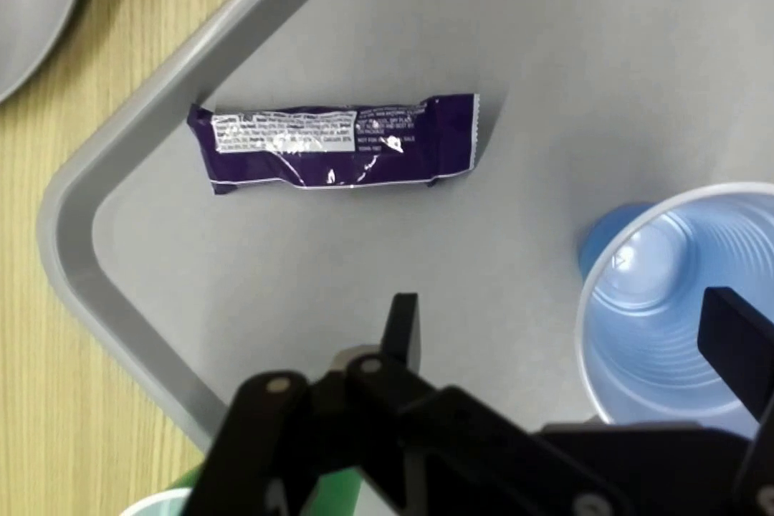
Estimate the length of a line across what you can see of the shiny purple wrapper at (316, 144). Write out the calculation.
Real size: about 13.7 cm
Edge pixels: (200, 147), (476, 140)
Size in the image = sqrt((476 - 200)^2 + (147 - 140)^2) = 276 px
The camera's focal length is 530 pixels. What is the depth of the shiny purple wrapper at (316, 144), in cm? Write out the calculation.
Depth = focal length * real size / size in the image = 530 * 13.7 / 276 = 26.3 cm
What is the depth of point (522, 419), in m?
0.30
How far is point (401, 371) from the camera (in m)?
0.11
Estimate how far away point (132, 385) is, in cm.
31.1
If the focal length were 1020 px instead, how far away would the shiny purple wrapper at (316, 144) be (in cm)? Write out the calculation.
Depth = focal length * real size / size in the image = 1020 * 13.7 / 276 = 50.6 cm
